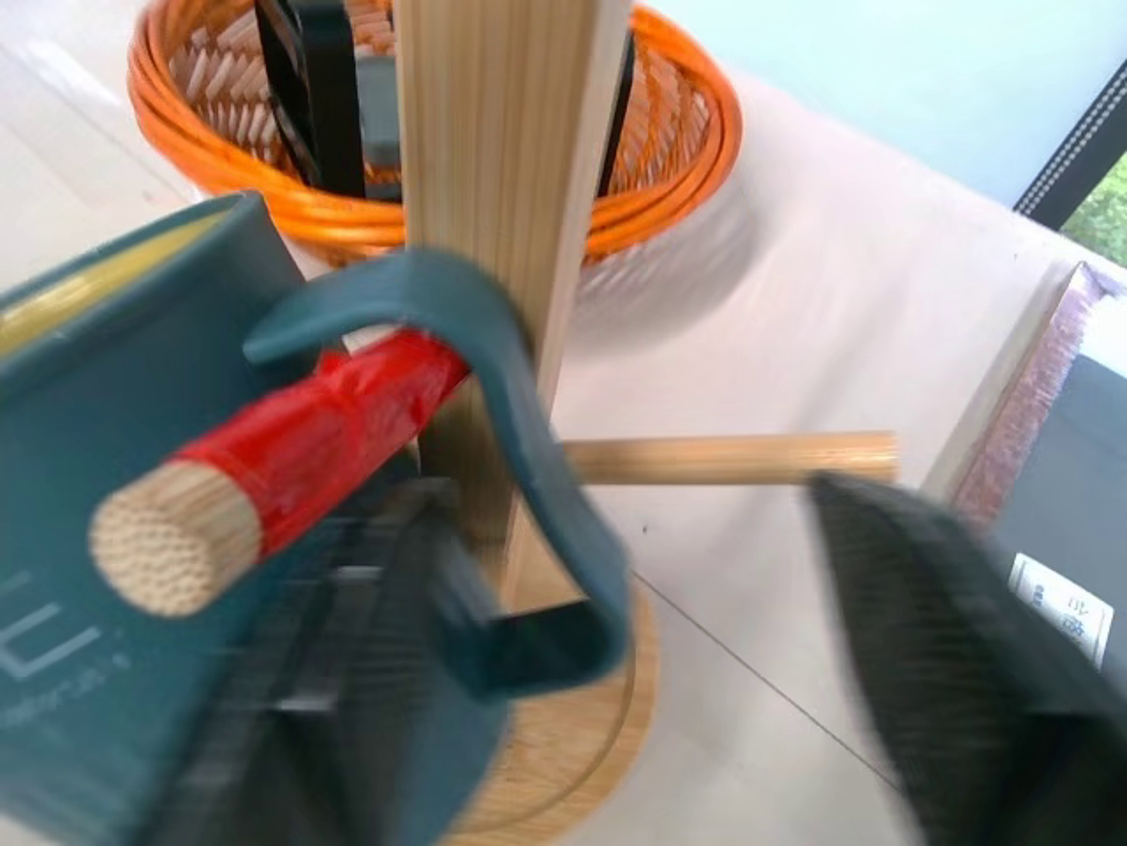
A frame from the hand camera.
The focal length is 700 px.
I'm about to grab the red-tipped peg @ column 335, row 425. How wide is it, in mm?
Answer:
13mm.
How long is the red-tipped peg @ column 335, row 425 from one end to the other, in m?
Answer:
0.045m.
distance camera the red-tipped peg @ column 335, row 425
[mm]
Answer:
71mm.
